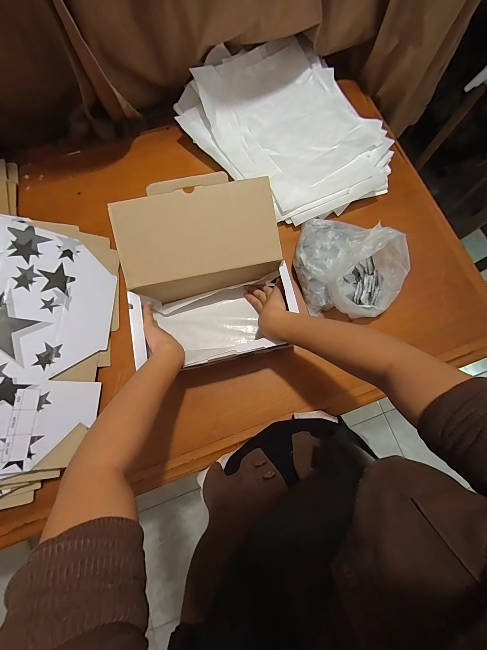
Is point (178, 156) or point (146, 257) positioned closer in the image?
point (146, 257)

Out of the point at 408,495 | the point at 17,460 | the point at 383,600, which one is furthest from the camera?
the point at 17,460

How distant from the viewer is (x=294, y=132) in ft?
2.098

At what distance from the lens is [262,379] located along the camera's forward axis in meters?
0.520

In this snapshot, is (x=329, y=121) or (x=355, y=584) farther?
(x=329, y=121)

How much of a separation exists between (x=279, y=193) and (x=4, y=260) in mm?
539

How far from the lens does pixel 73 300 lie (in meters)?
0.513

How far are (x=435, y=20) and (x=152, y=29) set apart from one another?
550mm

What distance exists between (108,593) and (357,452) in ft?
0.839

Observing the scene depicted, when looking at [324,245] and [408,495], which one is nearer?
[408,495]

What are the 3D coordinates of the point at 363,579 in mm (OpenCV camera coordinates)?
(71, 152, 160)

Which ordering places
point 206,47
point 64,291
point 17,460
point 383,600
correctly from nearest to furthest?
point 383,600 → point 17,460 → point 64,291 → point 206,47

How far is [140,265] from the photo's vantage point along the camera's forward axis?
47.3 cm

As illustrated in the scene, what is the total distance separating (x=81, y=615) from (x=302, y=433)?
0.936 feet

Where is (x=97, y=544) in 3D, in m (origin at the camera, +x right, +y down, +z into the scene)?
(-0.101, 0.152, 0.185)

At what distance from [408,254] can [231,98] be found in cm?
53.8

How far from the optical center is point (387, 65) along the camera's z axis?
62.8cm

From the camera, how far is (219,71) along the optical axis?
0.601m

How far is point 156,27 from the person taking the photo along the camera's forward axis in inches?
20.00

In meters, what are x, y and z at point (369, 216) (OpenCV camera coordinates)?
(0.287, -0.246, 0.609)

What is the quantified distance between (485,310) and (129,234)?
0.699 meters

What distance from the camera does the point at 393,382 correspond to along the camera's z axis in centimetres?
29.0

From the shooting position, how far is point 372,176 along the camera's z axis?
1.901 ft
